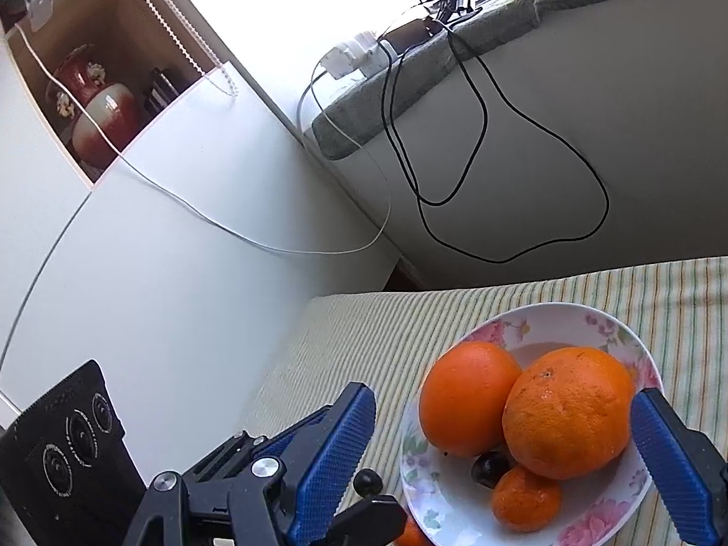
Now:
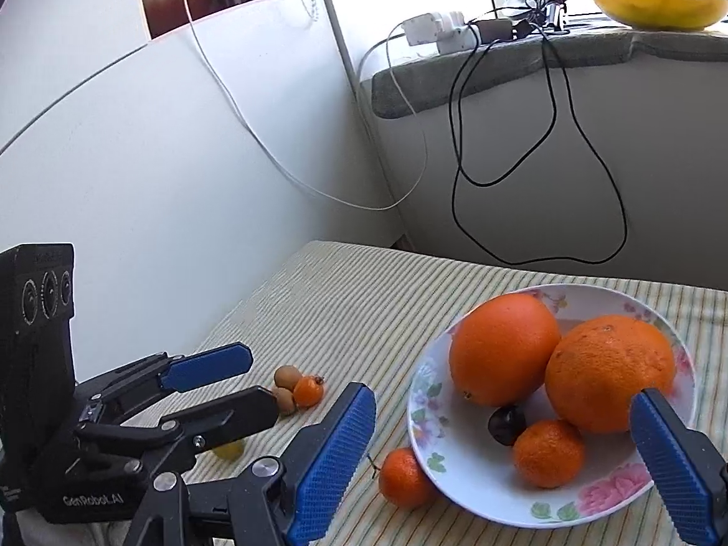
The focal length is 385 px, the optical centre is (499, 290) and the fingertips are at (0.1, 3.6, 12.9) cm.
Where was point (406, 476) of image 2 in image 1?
[408, 537]
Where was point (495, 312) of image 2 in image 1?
[451, 367]
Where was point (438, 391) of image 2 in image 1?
[426, 447]
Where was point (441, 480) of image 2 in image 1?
[437, 536]
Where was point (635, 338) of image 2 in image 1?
[573, 384]
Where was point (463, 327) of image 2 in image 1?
[426, 387]
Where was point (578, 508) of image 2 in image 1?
out of view
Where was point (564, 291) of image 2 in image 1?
[525, 315]
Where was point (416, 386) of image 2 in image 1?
[405, 448]
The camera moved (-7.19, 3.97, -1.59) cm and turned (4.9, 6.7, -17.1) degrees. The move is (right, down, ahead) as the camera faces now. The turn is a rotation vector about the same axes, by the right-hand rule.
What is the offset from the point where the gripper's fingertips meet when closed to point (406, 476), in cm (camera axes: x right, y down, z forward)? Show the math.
In image 1: (408, 537)
Lens distortion: too large to triangulate
Depth ≈ 19.5 cm
Right of the camera ≈ -5.3 cm
Down from the camera ≈ 10.6 cm
From the fingertips = (right, down, depth) − fingertips = (-5.3, 10.6, 19.5) − (0.1, 3.6, 12.9) = (-5.4, 7.0, 6.6) cm
If I closed now, would that point be between the fingertips? no
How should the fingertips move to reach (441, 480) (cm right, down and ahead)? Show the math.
In image 1: (437, 536)
Lens distortion: too large to triangulate
Depth ≈ 19.0 cm
Right of the camera ≈ -3.1 cm
Down from the camera ≈ 10.4 cm
From the fingertips = (right, down, depth) − fingertips = (-3.1, 10.4, 19.0) − (0.1, 3.6, 12.9) = (-3.2, 6.8, 6.1) cm
If I closed now, would that point be between the fingertips? no
